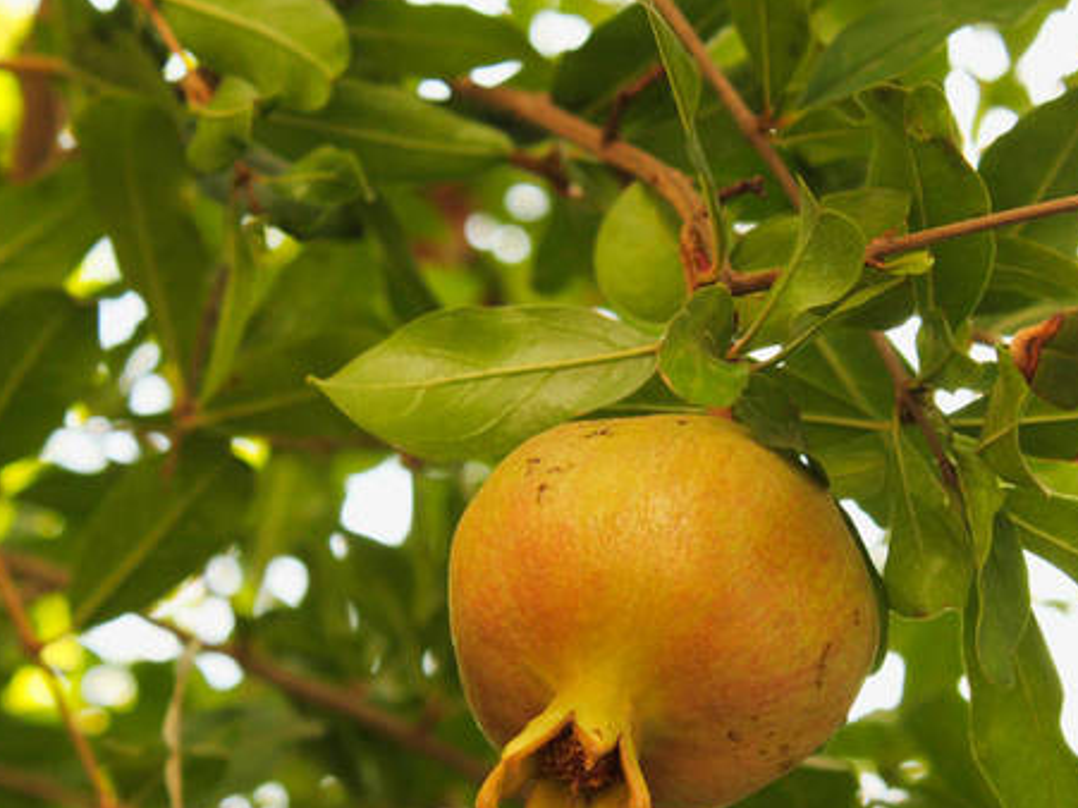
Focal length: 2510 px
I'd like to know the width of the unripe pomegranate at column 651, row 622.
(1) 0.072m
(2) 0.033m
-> 1
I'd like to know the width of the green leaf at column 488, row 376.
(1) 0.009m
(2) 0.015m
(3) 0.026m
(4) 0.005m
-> 3
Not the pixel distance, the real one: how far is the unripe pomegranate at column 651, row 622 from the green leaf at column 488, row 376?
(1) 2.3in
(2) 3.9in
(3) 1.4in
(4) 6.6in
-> 1
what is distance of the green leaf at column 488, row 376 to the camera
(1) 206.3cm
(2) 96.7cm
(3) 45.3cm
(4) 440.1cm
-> 3
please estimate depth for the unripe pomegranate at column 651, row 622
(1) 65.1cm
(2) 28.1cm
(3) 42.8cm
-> 3
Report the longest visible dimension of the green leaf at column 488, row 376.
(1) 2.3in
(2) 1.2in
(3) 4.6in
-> 1
